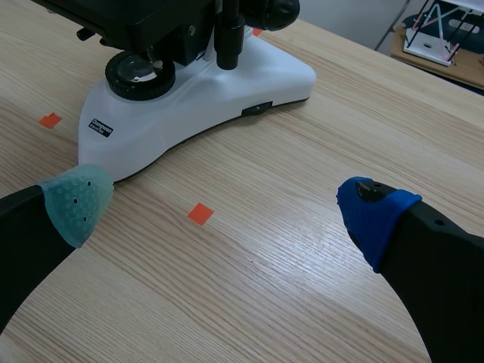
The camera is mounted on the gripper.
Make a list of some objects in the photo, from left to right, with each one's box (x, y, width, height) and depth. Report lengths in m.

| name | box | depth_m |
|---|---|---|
| orange tape square | [39, 113, 23, 16] | 0.342 |
| orange tape square | [188, 203, 26, 22] | 0.305 |

